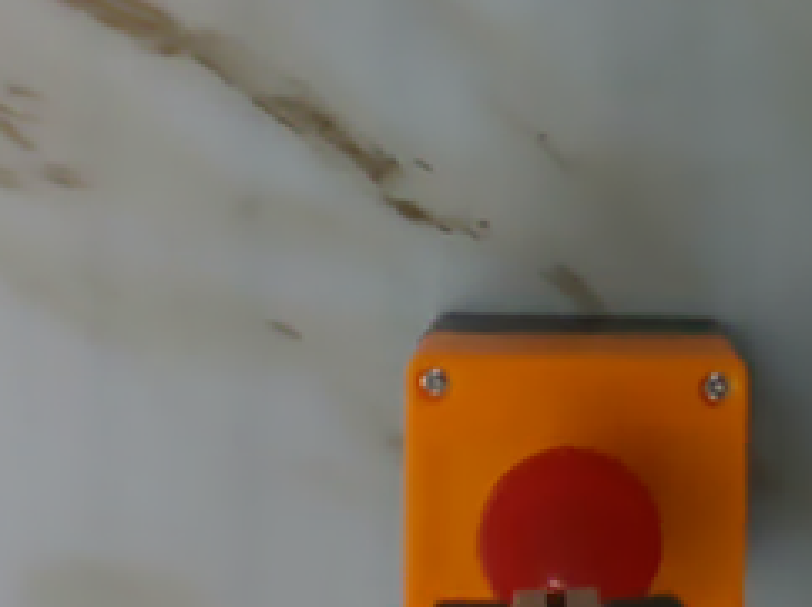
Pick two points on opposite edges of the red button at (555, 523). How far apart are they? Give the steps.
Actual span ≈ 3.6 cm
Edge pixels: (484, 523), (659, 523)
Span in the image = 659 - 484 = 175 px
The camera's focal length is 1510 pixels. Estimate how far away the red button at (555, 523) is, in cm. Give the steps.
Distance = focal length * actual span / span in the image = 1510 * 3.6 / 175 = 31.1 cm
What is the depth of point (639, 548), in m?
0.314
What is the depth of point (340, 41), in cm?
38.7
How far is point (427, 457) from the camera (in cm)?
33.4
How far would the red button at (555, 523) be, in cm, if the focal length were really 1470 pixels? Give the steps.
Distance = focal length * actual span / span in the image = 1470 * 3.6 / 175 = 30.2 cm
